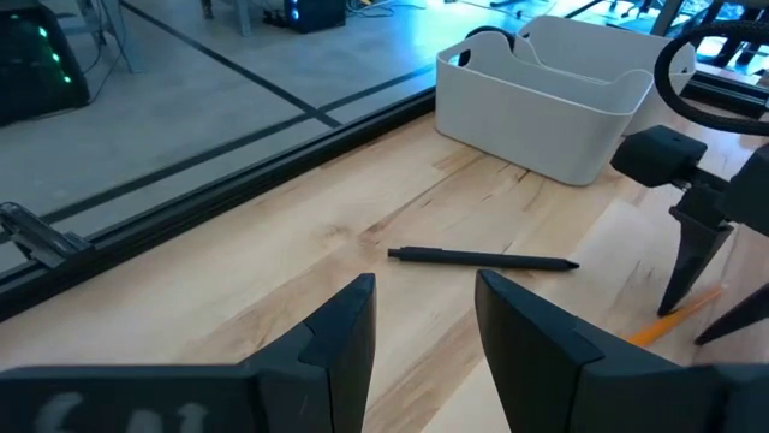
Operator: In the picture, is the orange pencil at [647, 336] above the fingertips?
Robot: No.
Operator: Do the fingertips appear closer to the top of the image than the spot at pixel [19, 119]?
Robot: No.
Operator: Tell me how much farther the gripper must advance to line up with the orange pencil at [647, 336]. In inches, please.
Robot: 4.7 in.
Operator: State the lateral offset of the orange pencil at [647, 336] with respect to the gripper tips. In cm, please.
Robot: Right: 16.1 cm.
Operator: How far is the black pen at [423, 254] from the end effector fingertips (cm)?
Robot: 18.4 cm.
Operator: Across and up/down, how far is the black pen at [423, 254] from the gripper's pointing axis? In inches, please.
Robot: Right: 0.6 in, down: 2.7 in.
